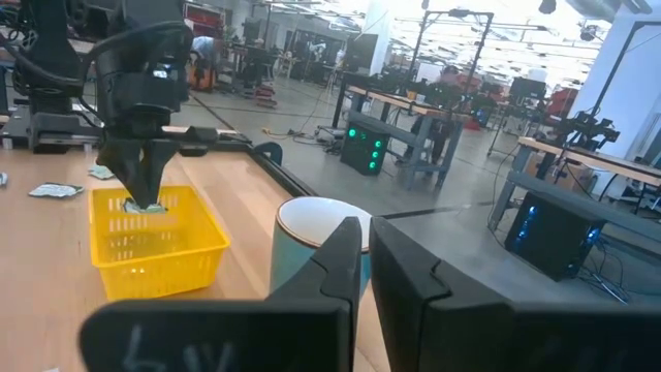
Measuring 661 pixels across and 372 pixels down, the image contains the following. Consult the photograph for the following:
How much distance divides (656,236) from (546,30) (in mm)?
2652

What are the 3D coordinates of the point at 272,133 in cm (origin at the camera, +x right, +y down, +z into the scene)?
(-65.7, -59.2, 381.6)

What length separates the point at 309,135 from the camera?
4.20 m

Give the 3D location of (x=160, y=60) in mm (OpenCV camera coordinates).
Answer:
(-187, -139, 367)

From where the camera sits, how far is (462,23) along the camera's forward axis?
372.3cm

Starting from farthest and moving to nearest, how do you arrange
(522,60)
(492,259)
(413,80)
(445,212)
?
(522,60) > (413,80) > (445,212) > (492,259)

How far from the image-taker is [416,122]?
3.48 metres

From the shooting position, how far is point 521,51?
13.098 feet

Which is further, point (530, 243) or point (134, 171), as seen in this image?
point (530, 243)

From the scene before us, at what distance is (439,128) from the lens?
141.27 inches

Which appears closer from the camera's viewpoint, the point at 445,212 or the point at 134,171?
the point at 134,171

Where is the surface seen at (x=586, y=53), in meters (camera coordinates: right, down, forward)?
(2.921, -1.510, 3.775)

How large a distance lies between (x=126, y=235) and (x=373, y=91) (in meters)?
3.07

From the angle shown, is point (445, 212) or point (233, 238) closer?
point (233, 238)

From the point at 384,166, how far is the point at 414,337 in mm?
3905

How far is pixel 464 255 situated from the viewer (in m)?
2.41

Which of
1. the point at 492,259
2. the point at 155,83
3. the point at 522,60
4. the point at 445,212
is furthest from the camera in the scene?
the point at 522,60

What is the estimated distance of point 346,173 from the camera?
3516 millimetres

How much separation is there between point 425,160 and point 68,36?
3.54 m

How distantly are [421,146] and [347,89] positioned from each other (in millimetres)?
1122

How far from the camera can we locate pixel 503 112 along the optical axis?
380.5 centimetres

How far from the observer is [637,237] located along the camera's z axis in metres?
2.78

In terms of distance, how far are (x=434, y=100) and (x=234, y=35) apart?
9.067 feet
